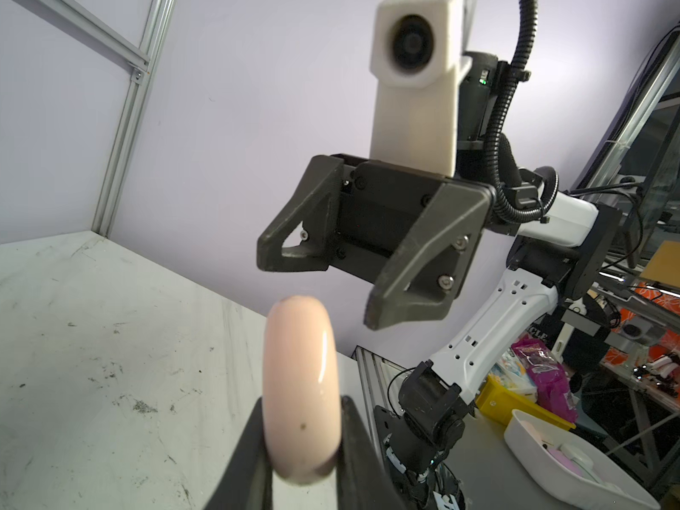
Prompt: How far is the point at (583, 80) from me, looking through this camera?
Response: About 0.677 m.

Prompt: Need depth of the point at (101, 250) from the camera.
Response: About 0.571 m.

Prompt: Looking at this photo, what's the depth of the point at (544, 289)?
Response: About 0.428 m.

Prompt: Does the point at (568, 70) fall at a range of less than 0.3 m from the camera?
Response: No.

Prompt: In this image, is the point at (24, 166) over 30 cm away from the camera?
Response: Yes.

